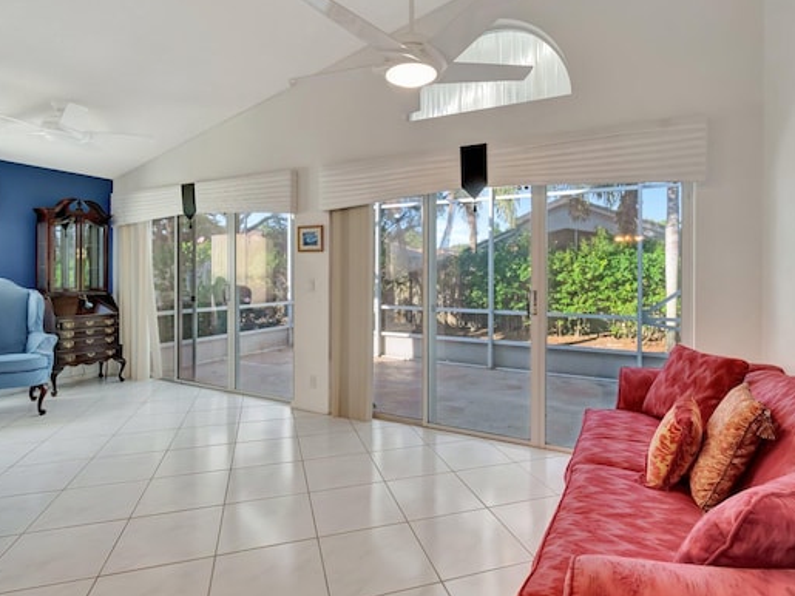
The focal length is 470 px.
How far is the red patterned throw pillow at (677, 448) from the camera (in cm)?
180.2
